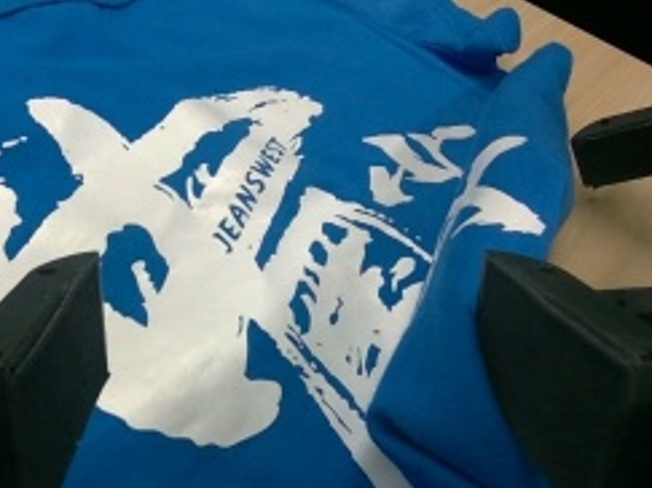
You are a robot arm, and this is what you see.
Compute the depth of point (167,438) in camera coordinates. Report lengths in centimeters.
12.1 cm
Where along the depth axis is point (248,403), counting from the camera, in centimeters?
13.7 cm
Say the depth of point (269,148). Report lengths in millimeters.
205 mm
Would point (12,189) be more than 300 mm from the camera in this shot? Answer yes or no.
No
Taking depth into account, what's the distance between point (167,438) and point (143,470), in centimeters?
0.9 cm
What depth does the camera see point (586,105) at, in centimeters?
29.6 cm
